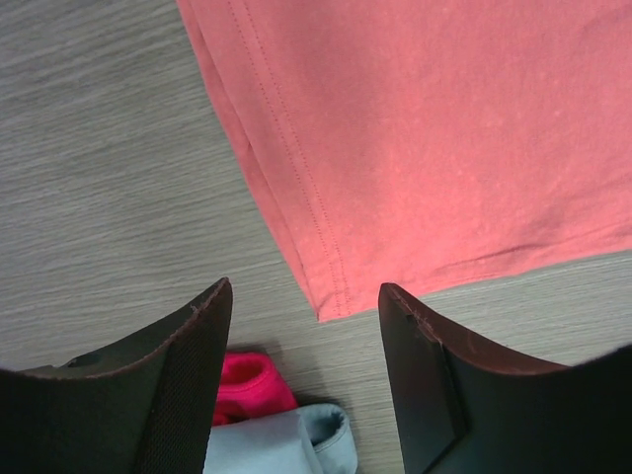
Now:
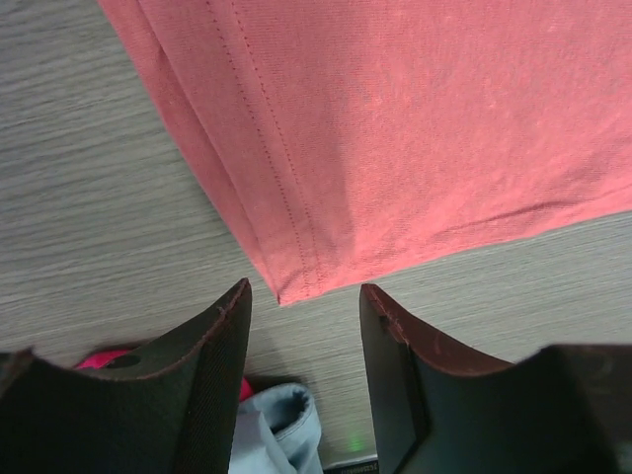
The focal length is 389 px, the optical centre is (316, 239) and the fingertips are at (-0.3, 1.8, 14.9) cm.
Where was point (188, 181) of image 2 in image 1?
[259, 223]
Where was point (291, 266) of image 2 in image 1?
[326, 289]
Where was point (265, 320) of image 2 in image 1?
[309, 338]
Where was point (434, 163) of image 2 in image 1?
[425, 213]
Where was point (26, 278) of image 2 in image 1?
[152, 288]
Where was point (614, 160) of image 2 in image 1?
[568, 212]
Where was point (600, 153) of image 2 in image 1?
[555, 207]
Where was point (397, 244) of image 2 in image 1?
[406, 276]
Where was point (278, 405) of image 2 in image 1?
[319, 423]
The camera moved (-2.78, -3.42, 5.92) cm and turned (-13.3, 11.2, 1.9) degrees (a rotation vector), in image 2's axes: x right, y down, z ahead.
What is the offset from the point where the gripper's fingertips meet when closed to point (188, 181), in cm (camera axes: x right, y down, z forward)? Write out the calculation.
Match in image 1: (259, 223)
Lens distortion: small
With the camera's turn undone = (259, 223) rotated by (13.3, -11.2, -1.9) degrees = (172, 130)
Parallax in y = 130 − 181 = -51 px
Pixels from centre = 130 − 239 = -109 px
Depth = (focal length × move down − pixels from centre × move ahead) / parallax = (389 × (-3.42) − (-109) × 5.92) / (-51) = (-1330.38 − (-645.28)) / (-51) = -685.1 / (-51) = 13.4 cm
Right of the camera = (x − centre x) × depth / focal length = (188 − 316) × 13.4 / 389 = -4.4 cm
Down from the camera = (y − centre y) × depth / focal length = (181 − 239) × 13.4 / 389 = -2.0 cm
From the fingertips = (right, down, depth) − fingertips = (-4.4, -2.0, 13.4) − (-0.3, 1.8, 14.9) = (-4.1, -3.8, -1.5) cm
Would the fingertips close on that exact spot? no
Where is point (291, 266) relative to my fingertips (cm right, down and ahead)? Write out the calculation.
Match in image 1: (326, 289)
Lens distortion: small
With the camera's turn undone = (326, 289) rotated by (13.3, -11.2, -1.9) degrees = (249, 199)
Parallax in y = 199 − 266 = -67 px
Pixels from centre = 199 − 239 = -40 px
Depth = (focal length × move down − pixels from centre × move ahead) / parallax = (389 × (-3.42) − (-40) × 5.92) / (-67) = (-1330.38 − (-236.8)) / (-67) = -1093.58 / (-67) = 16.3 cm
Right of the camera = (x − centre x) × depth / focal length = (291 − 316) × 16.3 / 389 = -1.0 cm
Down from the camera = (y − centre y) × depth / focal length = (266 − 239) × 16.3 / 389 = 1.1 cm
From the fingertips = (right, down, depth) − fingertips = (-1.0, 1.1, 16.3) − (-0.3, 1.8, 14.9) = (-0.7, -0.7, 1.4) cm
Would the fingertips close on that exact spot? maybe
